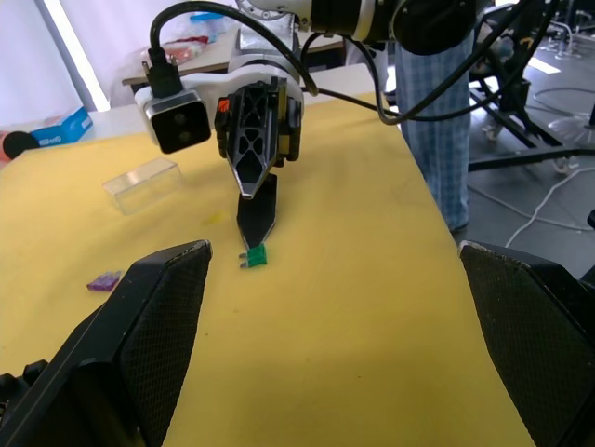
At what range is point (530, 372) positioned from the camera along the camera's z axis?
0.07 metres

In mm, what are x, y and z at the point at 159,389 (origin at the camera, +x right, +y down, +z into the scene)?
(-26, 32, 67)

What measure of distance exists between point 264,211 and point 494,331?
203 mm

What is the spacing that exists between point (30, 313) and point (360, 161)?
0.907ft

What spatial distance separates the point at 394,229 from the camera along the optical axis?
0.24m

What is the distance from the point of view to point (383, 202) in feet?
0.89

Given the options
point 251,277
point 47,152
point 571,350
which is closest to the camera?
point 571,350

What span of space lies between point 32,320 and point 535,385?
0.28m

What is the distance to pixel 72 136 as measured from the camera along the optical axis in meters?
0.59

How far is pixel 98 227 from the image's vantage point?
0.32m

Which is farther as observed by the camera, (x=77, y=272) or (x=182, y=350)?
(x=77, y=272)

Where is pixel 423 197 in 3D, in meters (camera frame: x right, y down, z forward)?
(0.091, -0.014, 0.268)

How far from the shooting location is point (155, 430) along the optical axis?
6.5cm

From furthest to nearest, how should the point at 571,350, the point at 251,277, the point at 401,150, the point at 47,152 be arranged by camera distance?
the point at 47,152 > the point at 401,150 > the point at 251,277 > the point at 571,350

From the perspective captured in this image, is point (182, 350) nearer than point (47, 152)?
Yes

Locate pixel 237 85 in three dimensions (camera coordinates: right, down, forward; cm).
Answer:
(-4.4, -9.4, 26.1)

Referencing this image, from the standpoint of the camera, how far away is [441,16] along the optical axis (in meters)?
0.26

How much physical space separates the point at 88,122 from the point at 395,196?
61.2cm

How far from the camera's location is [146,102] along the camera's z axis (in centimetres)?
24.9

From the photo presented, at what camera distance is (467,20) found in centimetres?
25.9

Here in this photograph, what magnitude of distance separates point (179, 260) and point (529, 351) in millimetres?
75

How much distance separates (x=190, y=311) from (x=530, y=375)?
7.2 centimetres

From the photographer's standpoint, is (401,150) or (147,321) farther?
(401,150)
